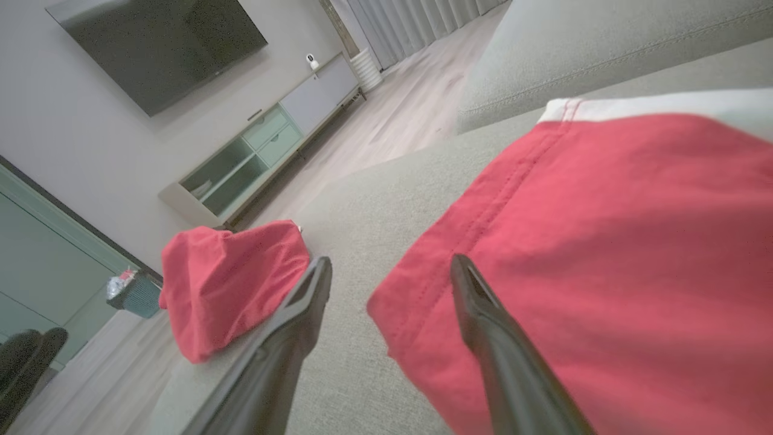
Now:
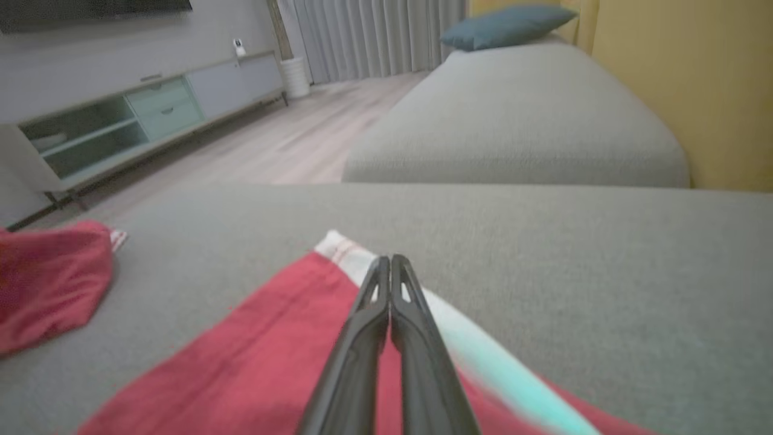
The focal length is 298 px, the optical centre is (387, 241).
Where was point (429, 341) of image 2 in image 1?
on the gripper
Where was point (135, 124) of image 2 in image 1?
[255, 157]
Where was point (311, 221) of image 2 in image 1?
[462, 166]
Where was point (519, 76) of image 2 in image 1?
out of view
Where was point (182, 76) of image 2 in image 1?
[278, 104]
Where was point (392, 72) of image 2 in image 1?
[459, 25]
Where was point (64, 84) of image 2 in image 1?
[198, 142]
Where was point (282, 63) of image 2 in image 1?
[351, 60]
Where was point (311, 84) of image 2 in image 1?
[381, 71]
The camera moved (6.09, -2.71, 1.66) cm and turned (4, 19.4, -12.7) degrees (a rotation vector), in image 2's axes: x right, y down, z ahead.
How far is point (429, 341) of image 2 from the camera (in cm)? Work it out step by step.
In image 1: it moves with the camera, so can't triangulate
Estimated depth ~ 6.8 cm
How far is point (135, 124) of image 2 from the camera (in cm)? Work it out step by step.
In image 1: (255, 157)
Lens distortion: small
Corrected for the turn = (255, 157) rotated by (-4, -19.4, 12.7) degrees = (140, 117)
Shift in y = 117 - 124 = -7 px, too small to triangulate
Estimated depth ~ 176.2 cm
